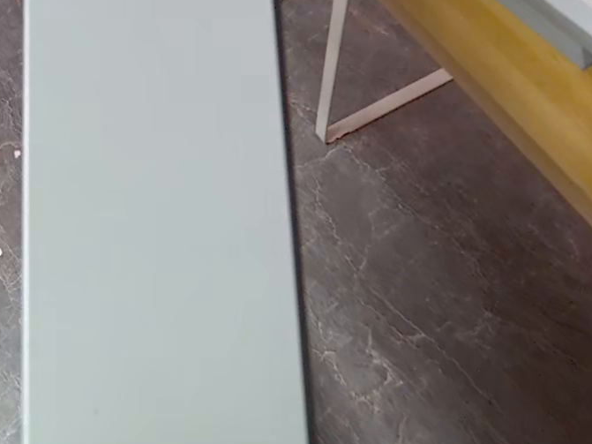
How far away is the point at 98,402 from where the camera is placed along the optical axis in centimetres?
8.0

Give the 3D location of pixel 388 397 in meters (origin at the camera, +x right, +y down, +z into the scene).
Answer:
(0.051, 0.098, 0.384)

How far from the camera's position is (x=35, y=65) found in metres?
0.09

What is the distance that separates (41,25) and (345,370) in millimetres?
330

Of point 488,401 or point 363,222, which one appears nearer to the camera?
point 488,401

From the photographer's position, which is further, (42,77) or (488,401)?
(488,401)

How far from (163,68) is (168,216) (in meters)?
0.02

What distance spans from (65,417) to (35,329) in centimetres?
1.2

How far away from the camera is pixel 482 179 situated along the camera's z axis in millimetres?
456

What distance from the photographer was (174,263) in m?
0.09

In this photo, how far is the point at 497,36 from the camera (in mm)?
300

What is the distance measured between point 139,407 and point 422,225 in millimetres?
370

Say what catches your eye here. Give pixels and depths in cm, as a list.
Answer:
- grey casing (163, 229): 8.6 cm

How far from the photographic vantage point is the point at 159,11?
90 millimetres

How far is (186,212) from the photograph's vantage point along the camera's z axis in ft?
0.28

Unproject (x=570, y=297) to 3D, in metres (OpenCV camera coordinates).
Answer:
(0.165, 0.043, 0.422)

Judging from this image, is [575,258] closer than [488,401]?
No

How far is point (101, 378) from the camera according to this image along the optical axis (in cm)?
8.1
